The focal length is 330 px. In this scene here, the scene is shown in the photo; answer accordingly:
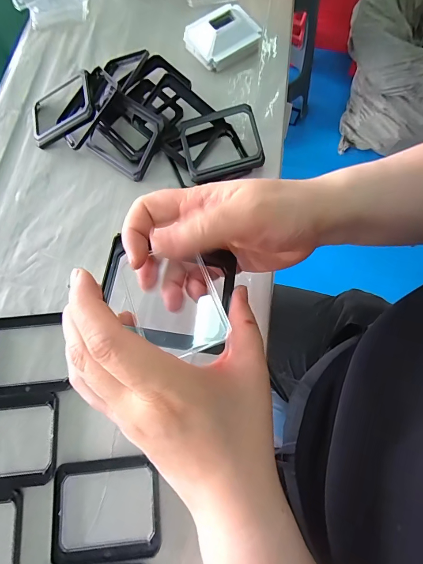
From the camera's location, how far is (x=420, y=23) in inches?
42.85

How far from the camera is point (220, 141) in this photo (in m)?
0.367

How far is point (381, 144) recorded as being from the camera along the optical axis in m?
1.198

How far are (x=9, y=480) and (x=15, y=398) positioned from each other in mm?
62

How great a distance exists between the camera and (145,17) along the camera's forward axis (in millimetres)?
439

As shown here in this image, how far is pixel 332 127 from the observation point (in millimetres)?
1302

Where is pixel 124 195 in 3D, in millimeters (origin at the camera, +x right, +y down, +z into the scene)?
(-90, -90, 339)

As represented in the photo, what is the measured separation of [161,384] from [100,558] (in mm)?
197

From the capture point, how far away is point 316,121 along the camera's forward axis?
1.302 m

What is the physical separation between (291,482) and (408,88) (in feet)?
3.818

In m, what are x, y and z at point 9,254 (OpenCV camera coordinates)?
(-0.201, -0.027, 0.323)

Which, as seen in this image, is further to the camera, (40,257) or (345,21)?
(345,21)

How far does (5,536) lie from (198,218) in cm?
28.2

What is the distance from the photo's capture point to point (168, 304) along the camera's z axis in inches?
8.30

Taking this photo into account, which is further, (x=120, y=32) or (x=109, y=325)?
(x=120, y=32)

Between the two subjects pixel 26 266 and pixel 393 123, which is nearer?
pixel 26 266

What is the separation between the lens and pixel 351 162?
1289mm

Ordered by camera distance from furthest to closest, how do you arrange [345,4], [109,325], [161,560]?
1. [345,4]
2. [161,560]
3. [109,325]

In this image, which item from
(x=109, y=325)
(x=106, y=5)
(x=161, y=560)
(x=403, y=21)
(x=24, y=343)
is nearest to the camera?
(x=109, y=325)

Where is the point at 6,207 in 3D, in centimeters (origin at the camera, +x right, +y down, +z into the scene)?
(-21.4, -7.8, 33.9)

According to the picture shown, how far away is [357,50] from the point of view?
1.075 metres

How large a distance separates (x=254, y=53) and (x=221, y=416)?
1.406ft

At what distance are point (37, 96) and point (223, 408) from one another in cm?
41.2
